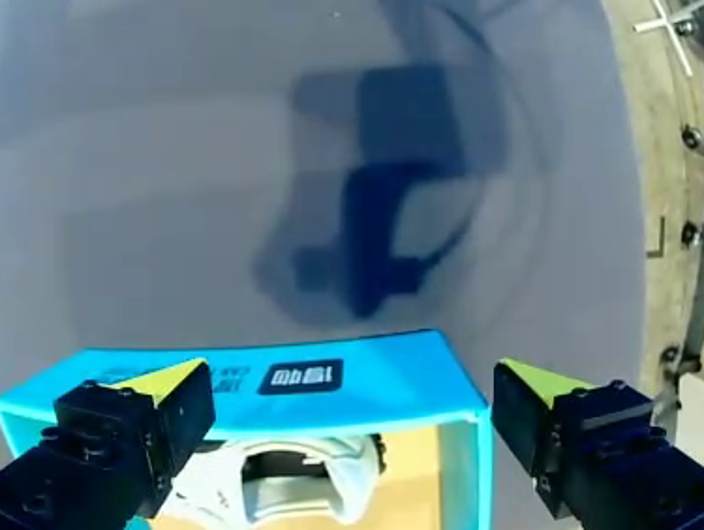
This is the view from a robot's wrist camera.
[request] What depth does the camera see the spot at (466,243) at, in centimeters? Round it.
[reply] 33 centimeters.
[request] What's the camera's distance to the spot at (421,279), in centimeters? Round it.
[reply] 33 centimeters.
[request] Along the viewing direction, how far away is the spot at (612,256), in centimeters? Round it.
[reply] 33 centimeters.
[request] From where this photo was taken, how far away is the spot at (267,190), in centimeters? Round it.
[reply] 32 centimeters.
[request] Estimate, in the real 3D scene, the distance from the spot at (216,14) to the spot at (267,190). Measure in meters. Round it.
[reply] 0.18 meters.
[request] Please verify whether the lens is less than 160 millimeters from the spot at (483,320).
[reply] No.
